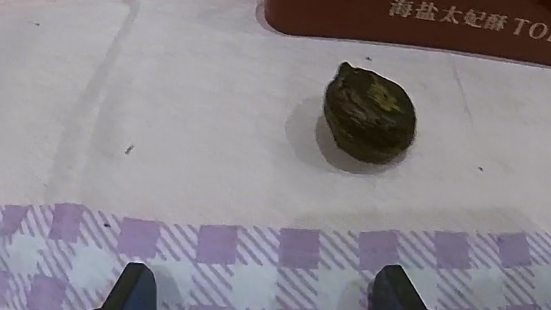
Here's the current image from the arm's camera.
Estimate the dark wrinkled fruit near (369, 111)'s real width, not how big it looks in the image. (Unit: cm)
3 cm
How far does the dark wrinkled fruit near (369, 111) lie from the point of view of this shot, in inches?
5 in
